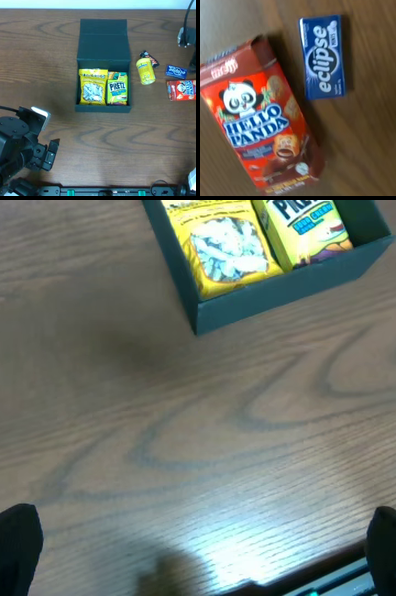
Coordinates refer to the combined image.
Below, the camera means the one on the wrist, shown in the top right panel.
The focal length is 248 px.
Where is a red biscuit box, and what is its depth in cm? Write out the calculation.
Location: (258, 124)
Opposite edges: (227, 52), (292, 188)
Size in the image = sqrt((292 - 227)^2 + (188 - 52)^2) = 151 px
Real size: about 14.3 cm
Depth = focal length * real size / size in the image = 248 * 14.3 / 151 = 23.5 cm
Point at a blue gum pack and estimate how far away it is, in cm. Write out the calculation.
Location: (323, 56)
Opposite edges: (319, 16), (327, 98)
Size in the image = sqrt((327 - 319)^2 + (98 - 16)^2) = 82 px
Real size: about 7.6 cm
Depth = focal length * real size / size in the image = 248 * 7.6 / 82 = 23.0 cm
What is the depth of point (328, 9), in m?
0.239
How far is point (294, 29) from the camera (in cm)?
24.2
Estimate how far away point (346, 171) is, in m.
0.282
